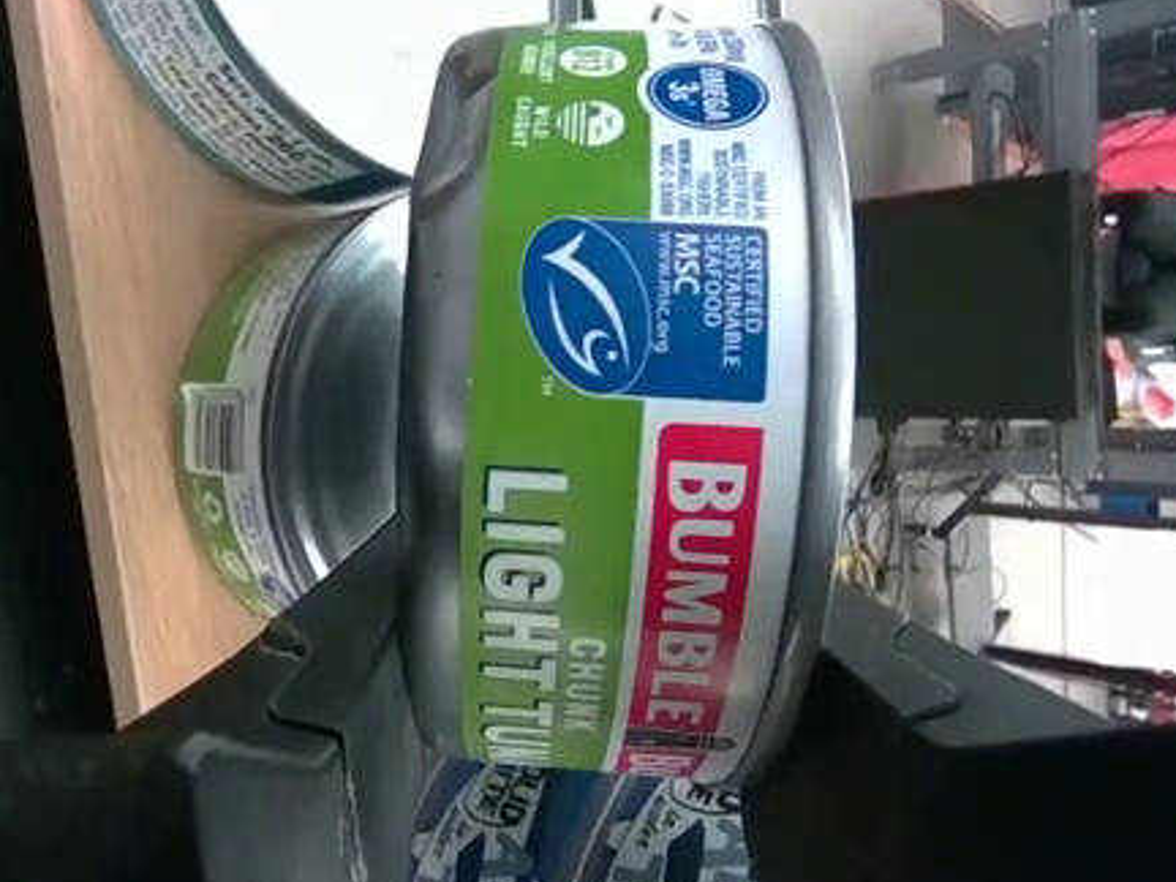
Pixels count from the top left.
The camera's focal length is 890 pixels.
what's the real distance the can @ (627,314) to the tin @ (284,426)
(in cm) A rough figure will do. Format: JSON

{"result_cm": 8}

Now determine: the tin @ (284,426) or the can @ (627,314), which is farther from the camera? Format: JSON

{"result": "tin"}

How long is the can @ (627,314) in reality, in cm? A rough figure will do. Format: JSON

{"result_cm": 7}

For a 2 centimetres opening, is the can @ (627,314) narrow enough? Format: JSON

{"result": false}

